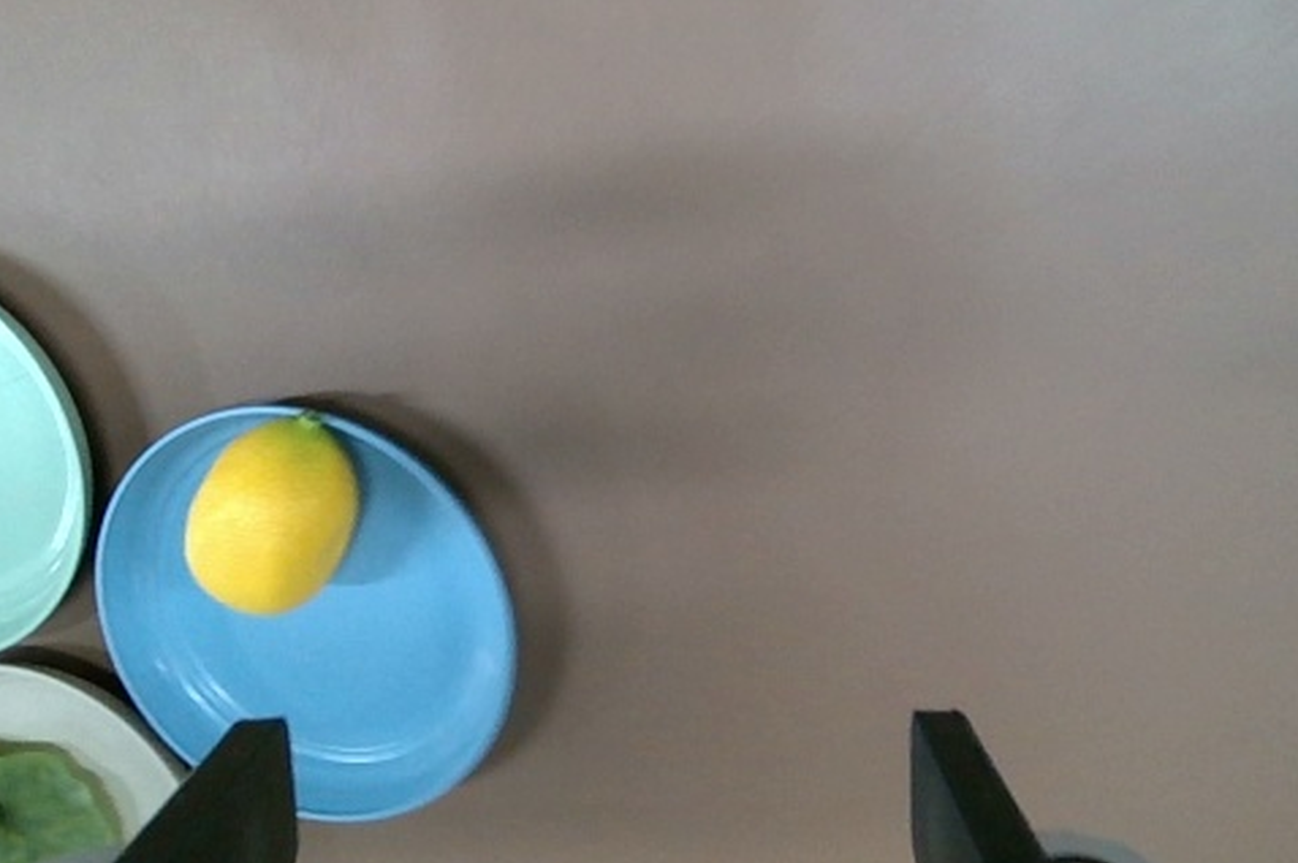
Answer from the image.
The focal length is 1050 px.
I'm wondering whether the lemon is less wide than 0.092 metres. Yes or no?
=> yes
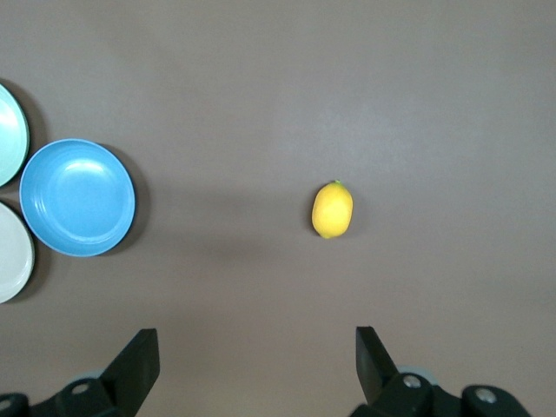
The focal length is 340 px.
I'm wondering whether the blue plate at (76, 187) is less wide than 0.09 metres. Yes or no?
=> no
